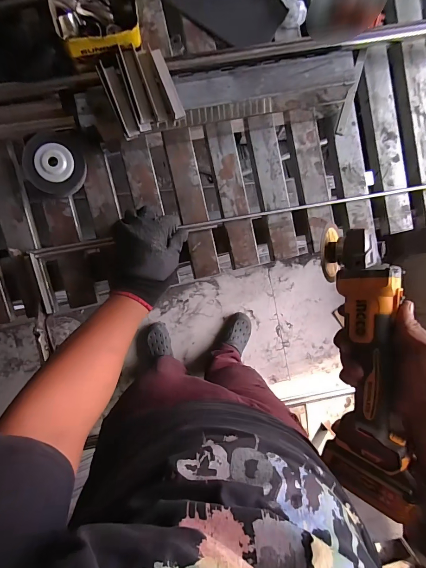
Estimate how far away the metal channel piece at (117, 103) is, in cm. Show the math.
Endpoints: (100, 60), (130, 139)
True span ≈ 12.7 cm
Span in the image = sqrt((130 - 100)^2 + (139 - 60)^2) = 85 px
Focal length ≈ 310 px
Depth = focal length * true span / span in the image = 310 * 12.7 / 85 = 46.3 cm
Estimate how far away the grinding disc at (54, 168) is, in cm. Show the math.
Endpoints: (58, 131), (58, 198)
True span ≈ 10.8 cm
Span in the image = 198 - 131 = 67 px
Depth = focal length * true span / span in the image = 310 * 10.8 / 67 = 50.0 cm
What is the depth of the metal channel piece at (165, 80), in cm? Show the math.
Endpoints: (154, 49), (180, 120)
True span ≈ 11.6 cm
Span in the image = sqrt((180 - 154)^2 + (120 - 49)^2) = 76 px
Depth = focal length * true span / span in the image = 310 * 11.6 / 76 = 47.3 cm
